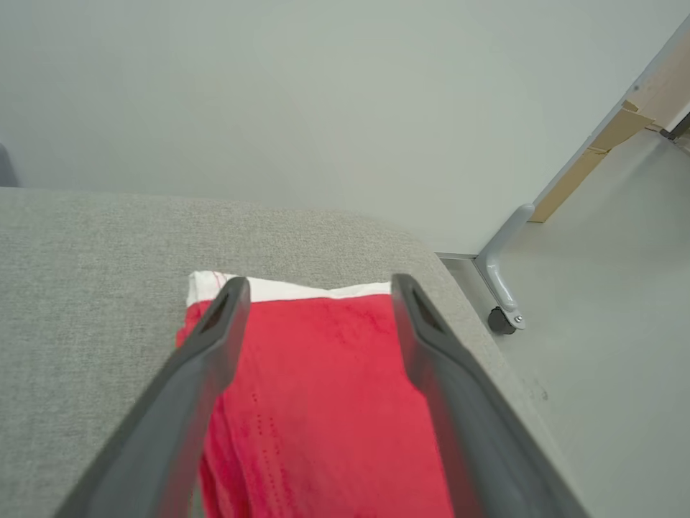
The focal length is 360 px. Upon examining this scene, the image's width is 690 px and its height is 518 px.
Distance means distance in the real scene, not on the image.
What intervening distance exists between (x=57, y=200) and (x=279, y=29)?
0.340 meters

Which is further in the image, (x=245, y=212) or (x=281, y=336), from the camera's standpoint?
(x=245, y=212)

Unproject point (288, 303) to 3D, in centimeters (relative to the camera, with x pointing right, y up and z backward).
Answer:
(-2.9, -2.3, -18.1)

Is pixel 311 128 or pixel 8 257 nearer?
pixel 8 257

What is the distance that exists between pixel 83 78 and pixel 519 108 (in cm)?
65.9

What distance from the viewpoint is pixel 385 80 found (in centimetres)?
52.3

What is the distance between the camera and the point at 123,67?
40.9cm

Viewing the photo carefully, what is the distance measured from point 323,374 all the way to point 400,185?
0.563 m

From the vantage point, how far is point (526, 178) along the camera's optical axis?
0.764 meters

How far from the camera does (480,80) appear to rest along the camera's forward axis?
564 millimetres

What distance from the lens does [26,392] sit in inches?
5.72

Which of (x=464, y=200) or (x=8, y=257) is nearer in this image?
(x=8, y=257)

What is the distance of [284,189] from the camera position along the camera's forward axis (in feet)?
2.010

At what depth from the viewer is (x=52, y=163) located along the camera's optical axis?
1.532ft

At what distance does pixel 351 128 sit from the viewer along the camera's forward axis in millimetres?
564

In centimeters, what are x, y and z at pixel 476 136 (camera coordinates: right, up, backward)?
(22.9, 21.5, -64.6)

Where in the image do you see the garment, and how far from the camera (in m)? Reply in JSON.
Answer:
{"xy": [323, 402], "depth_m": 0.154}

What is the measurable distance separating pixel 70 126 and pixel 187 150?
0.155 metres
